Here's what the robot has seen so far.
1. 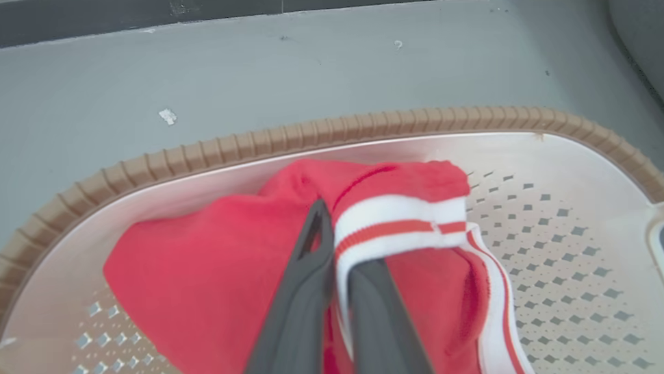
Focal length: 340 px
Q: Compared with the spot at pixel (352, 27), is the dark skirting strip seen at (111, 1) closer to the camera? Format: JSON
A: {"value": true}
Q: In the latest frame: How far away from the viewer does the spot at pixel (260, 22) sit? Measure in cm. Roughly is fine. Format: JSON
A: {"value_cm": 37}
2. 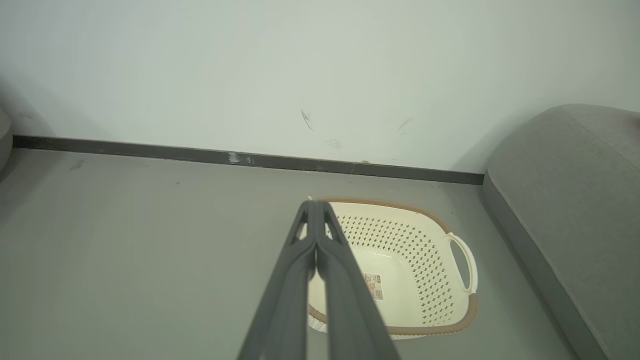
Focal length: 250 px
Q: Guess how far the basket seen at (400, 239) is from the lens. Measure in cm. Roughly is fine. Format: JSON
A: {"value_cm": 55}
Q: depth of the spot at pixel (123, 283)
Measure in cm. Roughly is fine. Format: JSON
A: {"value_cm": 47}
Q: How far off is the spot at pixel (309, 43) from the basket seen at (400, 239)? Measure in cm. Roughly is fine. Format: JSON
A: {"value_cm": 47}
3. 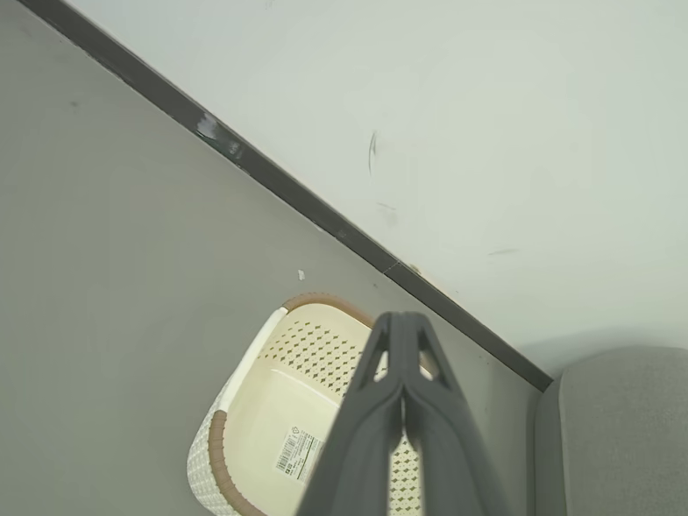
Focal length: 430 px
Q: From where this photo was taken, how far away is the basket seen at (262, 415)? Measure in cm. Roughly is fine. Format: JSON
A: {"value_cm": 52}
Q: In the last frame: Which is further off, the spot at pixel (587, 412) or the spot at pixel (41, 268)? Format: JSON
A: {"value": "spot at pixel (587, 412)"}
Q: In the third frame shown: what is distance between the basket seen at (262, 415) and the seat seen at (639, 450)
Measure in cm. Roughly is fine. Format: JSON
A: {"value_cm": 51}
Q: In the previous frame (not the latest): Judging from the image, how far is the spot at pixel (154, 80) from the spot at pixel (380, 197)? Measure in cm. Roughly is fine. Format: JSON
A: {"value_cm": 66}
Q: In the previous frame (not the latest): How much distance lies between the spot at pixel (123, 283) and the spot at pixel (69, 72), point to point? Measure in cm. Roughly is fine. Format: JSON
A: {"value_cm": 50}
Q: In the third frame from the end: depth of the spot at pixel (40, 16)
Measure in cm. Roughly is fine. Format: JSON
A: {"value_cm": 31}
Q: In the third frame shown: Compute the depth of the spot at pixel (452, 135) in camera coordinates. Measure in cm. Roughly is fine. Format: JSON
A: {"value_cm": 57}
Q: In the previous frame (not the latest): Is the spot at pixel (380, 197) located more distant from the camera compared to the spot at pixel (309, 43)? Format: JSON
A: {"value": true}
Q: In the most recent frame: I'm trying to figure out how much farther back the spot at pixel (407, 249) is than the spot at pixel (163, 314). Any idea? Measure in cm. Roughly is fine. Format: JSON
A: {"value_cm": 20}
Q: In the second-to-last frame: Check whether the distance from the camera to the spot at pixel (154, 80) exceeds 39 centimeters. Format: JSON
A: {"value": true}
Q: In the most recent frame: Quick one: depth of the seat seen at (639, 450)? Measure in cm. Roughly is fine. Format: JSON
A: {"value_cm": 54}
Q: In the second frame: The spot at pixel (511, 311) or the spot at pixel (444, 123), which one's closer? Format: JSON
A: {"value": "spot at pixel (511, 311)"}
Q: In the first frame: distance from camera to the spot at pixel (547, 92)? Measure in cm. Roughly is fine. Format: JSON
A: {"value_cm": 39}
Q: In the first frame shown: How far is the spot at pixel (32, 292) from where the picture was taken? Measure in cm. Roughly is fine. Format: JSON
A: {"value_cm": 13}
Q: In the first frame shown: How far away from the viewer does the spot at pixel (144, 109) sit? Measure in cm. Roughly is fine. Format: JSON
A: {"value_cm": 32}
